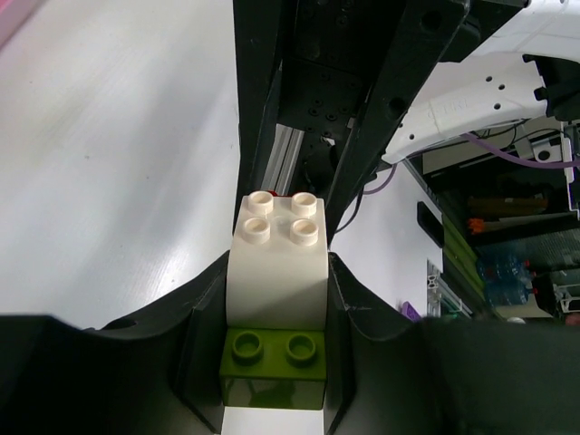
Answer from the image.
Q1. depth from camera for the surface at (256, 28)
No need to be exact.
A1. ~5 inches

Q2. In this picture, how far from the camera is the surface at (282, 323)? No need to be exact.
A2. ~4 inches

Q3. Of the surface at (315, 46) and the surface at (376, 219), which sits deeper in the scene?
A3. the surface at (376, 219)

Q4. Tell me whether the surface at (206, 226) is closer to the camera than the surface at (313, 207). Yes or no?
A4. no

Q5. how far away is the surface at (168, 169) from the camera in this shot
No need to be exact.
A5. ~16 inches

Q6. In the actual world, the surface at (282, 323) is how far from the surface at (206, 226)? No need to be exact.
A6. ~13 inches

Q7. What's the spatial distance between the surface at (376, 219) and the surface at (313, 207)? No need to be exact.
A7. ~25 inches

